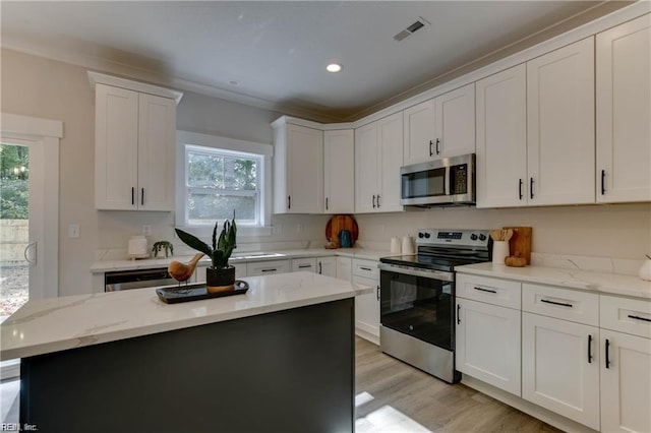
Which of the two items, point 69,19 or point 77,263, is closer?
point 69,19

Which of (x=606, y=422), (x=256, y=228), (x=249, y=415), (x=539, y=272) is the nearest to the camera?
(x=249, y=415)

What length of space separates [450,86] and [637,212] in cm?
167

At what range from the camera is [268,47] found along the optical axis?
271cm

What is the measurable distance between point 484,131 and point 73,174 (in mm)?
3657

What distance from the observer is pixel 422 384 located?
2484 millimetres

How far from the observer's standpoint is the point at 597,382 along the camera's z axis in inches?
68.6

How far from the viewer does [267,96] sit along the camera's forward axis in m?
3.77

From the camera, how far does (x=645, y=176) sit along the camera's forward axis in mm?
1804

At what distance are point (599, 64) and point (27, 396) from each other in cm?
324

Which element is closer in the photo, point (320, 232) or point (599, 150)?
point (599, 150)

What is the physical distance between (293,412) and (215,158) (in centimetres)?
297

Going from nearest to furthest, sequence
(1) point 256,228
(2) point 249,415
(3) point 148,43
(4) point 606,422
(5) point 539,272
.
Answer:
(2) point 249,415, (4) point 606,422, (5) point 539,272, (3) point 148,43, (1) point 256,228

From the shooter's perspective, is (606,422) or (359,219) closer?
(606,422)

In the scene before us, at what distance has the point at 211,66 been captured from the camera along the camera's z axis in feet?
10.0

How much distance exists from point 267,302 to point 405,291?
1.81 metres

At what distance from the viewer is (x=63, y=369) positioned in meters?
1.04

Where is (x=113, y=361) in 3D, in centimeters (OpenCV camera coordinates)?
(-76, 52, 112)

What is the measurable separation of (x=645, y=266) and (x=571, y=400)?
2.96 feet

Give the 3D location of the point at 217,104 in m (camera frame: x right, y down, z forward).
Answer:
(-1.26, -1.31, 3.65)

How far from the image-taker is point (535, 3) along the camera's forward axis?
219 cm

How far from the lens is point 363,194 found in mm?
3822

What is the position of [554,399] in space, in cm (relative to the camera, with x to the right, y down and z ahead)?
(140, 112, 191)
